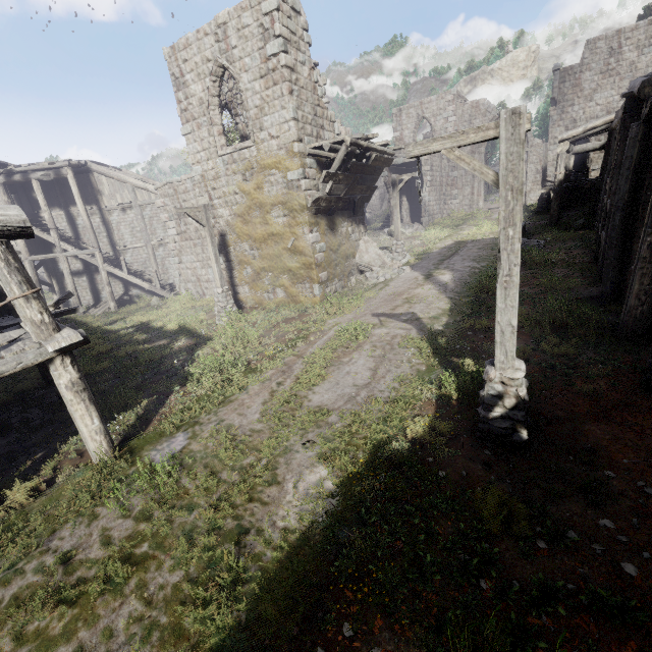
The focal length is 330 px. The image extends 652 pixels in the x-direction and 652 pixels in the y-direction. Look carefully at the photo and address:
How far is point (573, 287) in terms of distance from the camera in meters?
11.1

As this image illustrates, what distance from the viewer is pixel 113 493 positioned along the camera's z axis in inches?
211

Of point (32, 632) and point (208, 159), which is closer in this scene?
point (32, 632)

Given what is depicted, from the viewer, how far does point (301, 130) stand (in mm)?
12703

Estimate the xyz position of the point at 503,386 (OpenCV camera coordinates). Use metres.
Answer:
(2.78, 0.95, 5.10)

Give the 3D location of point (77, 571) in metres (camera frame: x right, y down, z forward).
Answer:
(-3.24, 3.20, 4.26)

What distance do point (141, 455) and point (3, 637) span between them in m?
2.87

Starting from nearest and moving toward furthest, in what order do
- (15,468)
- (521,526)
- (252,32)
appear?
(521,526) < (15,468) < (252,32)

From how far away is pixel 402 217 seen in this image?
33.1 m

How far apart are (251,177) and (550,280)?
1236cm

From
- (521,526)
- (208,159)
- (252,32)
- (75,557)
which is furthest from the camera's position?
(208,159)

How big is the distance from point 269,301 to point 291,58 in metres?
9.51

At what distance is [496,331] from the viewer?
497 centimetres

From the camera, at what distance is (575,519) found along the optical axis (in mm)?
4020

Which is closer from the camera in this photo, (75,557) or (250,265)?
(75,557)

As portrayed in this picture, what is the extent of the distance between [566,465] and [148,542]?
6.06 metres

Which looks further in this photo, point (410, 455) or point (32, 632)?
point (410, 455)

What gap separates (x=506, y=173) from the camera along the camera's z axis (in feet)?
14.0

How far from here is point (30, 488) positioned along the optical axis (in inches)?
244

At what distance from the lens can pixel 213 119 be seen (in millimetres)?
13859

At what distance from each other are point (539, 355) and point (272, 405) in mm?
6334

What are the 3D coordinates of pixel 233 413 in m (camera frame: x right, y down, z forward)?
(-2.05, 1.93, 7.23)

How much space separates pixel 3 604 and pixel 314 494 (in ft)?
13.0
